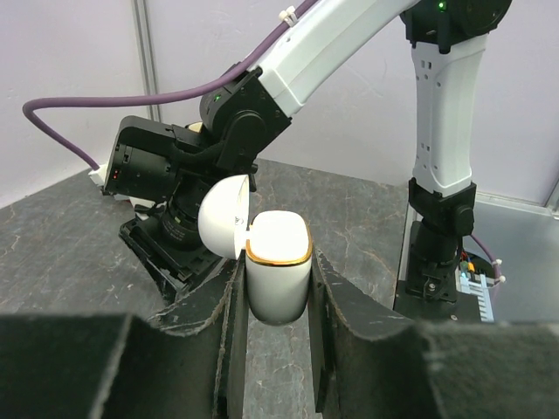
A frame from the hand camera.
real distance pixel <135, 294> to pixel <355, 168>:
578mm
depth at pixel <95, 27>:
758mm
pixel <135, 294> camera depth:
464mm
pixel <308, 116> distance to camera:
825mm
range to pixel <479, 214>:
697mm
